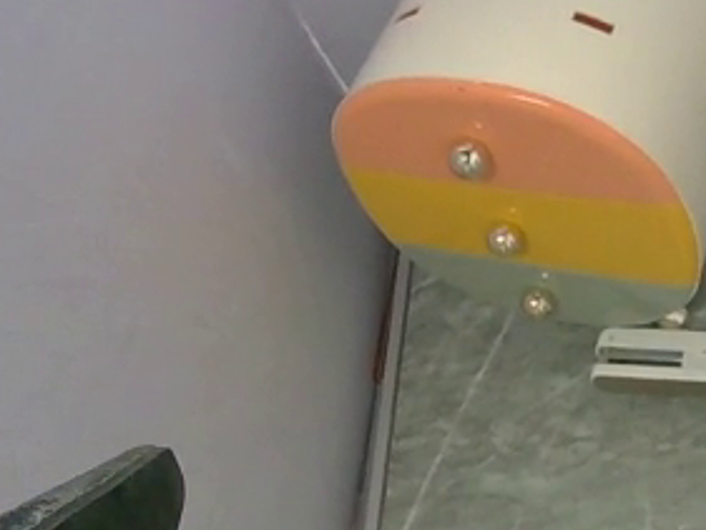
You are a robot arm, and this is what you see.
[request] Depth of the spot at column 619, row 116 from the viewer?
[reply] 49.6 cm
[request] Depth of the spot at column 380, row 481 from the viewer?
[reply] 70.3 cm
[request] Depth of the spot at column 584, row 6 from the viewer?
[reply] 52.4 cm
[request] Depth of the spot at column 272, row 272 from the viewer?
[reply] 66.6 cm
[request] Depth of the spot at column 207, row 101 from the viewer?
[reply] 62.5 cm
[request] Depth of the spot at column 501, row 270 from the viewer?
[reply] 65.5 cm
